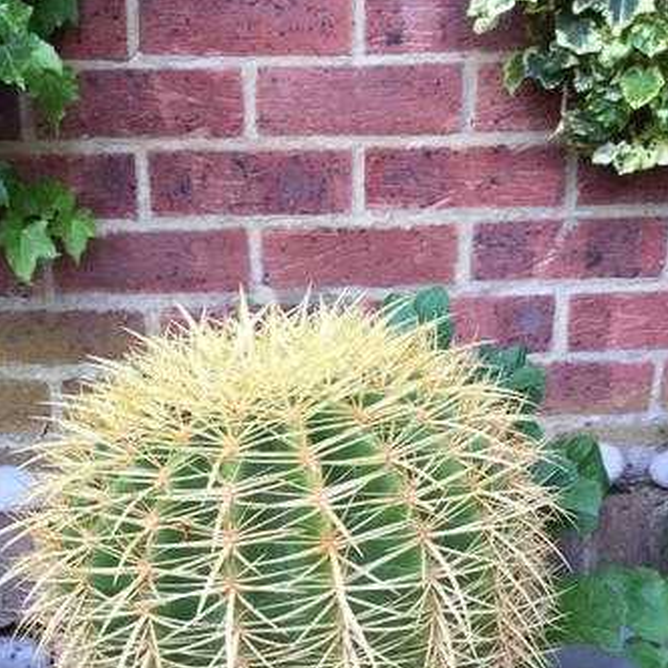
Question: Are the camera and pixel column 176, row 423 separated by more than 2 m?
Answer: no

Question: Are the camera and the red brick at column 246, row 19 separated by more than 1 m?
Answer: yes

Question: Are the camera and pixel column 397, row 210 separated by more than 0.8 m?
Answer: yes

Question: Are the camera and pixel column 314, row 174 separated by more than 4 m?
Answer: no

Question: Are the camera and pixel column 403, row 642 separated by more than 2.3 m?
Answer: no

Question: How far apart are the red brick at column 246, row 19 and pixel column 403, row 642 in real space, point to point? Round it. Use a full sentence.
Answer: A string stretched from the red brick at column 246, row 19 to pixel column 403, row 642 would measure 74 cm.

